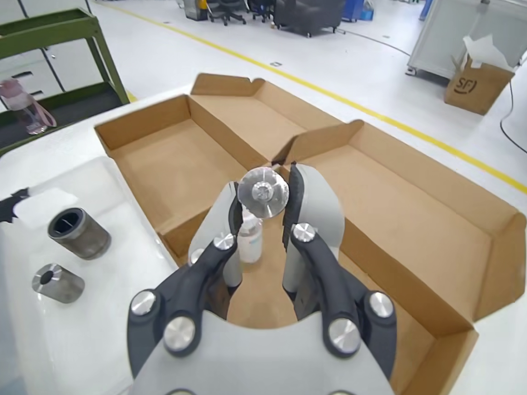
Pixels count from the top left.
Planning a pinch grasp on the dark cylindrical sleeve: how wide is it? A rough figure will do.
roughly 2 in

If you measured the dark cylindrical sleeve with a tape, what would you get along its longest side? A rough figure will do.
Around 3 in, longest side.

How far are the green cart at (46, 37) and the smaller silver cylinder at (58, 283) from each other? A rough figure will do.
Somewhere around 30 in.

